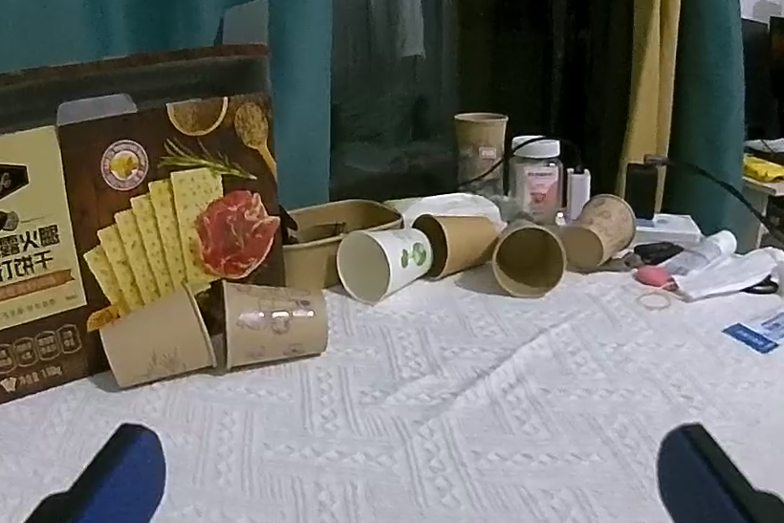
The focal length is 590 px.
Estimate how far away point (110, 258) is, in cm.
44.4
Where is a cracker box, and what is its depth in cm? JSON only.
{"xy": [73, 195], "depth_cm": 40.9}
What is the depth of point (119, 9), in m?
0.515
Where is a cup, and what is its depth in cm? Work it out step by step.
Pixel: (376, 264)
Edge pixels: (338, 269), (431, 262)
Size in the image = √((431 − 338)² + (269 − 262)²) = 93 px
Actual size ≈ 9.8 cm
Depth = focal length × actual size / size in the image = 590 × 9.8 / 93 = 62.2 cm
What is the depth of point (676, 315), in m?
0.544
